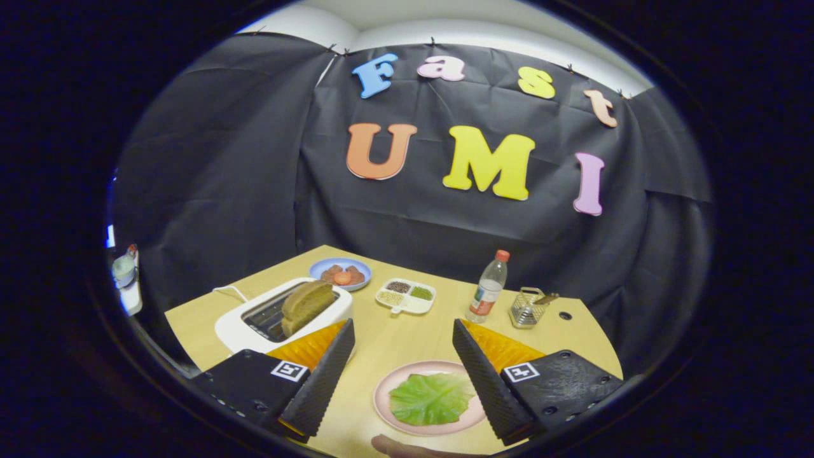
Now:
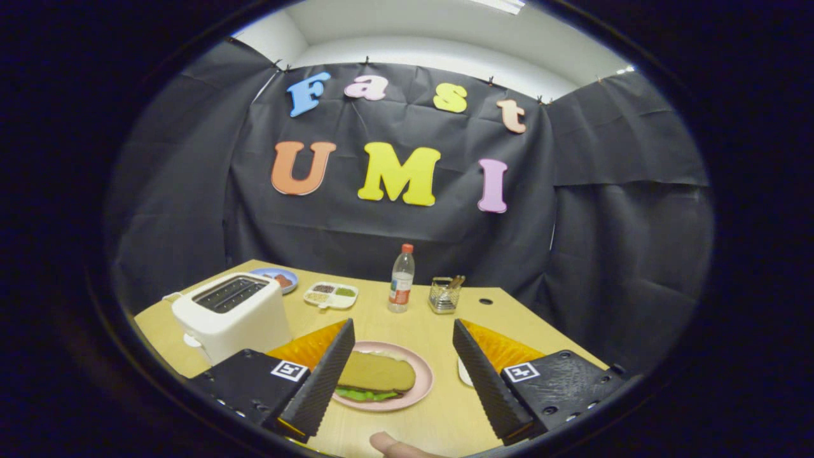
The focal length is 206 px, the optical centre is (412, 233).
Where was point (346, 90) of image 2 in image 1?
[419, 70]
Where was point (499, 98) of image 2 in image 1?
[584, 88]
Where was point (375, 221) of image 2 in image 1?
[461, 212]
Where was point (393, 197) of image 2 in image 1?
[482, 187]
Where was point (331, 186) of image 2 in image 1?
[413, 171]
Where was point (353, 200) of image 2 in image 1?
[437, 187]
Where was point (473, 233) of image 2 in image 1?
[564, 235]
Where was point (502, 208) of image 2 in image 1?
[598, 211]
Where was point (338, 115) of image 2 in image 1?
[415, 96]
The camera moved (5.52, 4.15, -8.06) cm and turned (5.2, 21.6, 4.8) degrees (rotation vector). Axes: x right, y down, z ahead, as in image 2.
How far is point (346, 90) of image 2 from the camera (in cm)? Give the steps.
Match in image 1: (419, 70)
Lens distortion: too large to triangulate
Depth by eye ~ 81.9 cm
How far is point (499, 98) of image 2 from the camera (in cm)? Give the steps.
Match in image 1: (584, 88)
Lens distortion: too large to triangulate
Depth by eye ~ 94.1 cm
